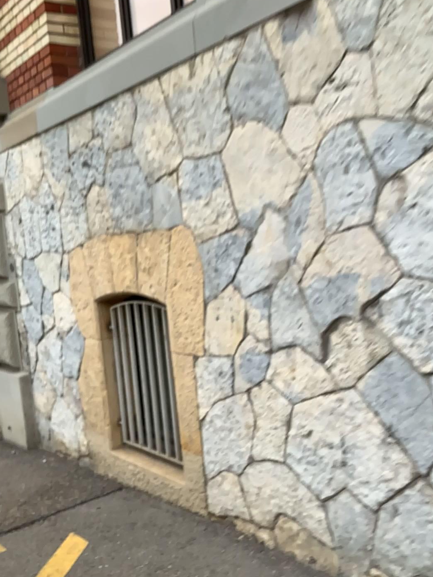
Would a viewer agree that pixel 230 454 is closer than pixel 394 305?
No

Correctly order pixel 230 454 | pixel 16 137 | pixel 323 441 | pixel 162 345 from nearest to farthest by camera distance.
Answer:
pixel 323 441 < pixel 230 454 < pixel 162 345 < pixel 16 137

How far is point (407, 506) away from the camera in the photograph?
241 cm

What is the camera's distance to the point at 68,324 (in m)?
4.63

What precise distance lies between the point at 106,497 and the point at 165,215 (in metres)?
1.77

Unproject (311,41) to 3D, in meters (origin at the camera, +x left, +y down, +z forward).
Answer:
(-0.35, -0.92, 2.49)

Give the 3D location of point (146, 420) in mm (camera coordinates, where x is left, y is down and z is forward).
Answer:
(430, 809, 4077)

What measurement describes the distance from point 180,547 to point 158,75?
90.8 inches

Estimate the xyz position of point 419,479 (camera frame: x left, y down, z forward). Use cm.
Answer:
(-71, 67, 234)

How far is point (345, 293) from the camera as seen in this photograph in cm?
252

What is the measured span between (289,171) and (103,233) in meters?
1.74

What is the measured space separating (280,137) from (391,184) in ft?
1.90

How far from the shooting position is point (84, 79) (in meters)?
3.89

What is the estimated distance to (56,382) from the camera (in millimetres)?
4830

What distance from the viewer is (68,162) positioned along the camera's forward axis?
170 inches

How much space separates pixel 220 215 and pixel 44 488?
2.29 m

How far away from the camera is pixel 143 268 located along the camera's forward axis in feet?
12.2

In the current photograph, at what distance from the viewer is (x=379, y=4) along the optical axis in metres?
2.23

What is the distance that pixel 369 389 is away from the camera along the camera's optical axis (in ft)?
8.13

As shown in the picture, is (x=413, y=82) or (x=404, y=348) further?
(x=404, y=348)

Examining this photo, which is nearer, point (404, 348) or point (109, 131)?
point (404, 348)

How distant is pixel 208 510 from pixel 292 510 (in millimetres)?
674

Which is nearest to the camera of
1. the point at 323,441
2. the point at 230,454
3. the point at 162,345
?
the point at 323,441
